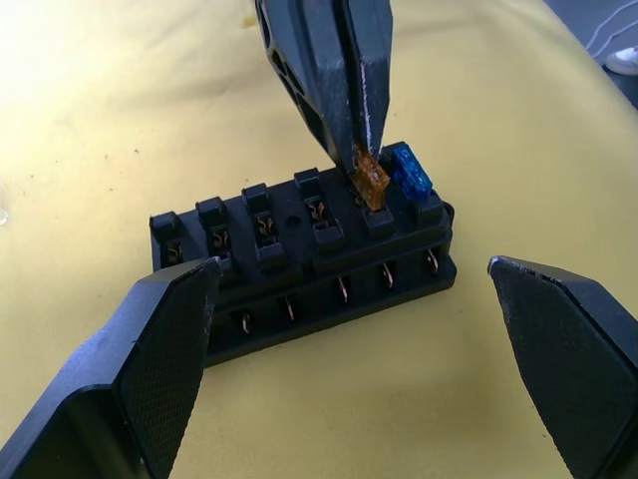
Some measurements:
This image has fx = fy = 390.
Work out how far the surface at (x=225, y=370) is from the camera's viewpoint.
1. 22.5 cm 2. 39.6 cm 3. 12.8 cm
3

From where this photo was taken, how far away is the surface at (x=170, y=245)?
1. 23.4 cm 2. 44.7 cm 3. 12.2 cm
3

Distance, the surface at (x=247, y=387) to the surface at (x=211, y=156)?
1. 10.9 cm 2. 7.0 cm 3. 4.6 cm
1

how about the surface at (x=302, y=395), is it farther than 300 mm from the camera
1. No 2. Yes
1

